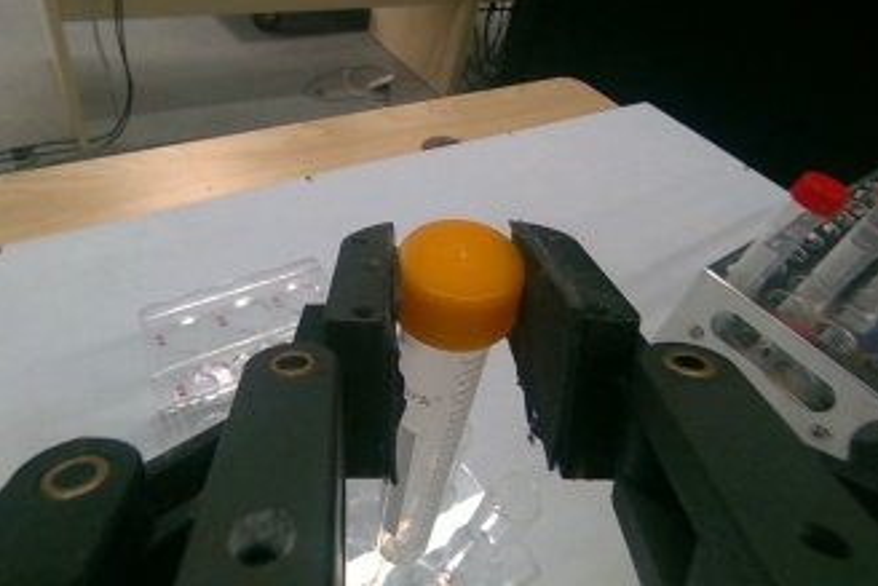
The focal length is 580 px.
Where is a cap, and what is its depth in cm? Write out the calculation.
Pixel: (820, 193)
Edge pixels: (803, 175), (837, 209)
Apparent size = √((837 - 803)² + (209 - 175)²) = 48 px
Physical size ≈ 2.1 cm
Depth = focal length × physical size / apparent size = 580 × 2.1 / 48 = 25.4 cm
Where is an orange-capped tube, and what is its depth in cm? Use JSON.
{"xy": [461, 263], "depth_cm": 9.3}
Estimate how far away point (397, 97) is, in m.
1.986
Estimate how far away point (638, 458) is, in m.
0.073
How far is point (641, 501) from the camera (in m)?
0.072
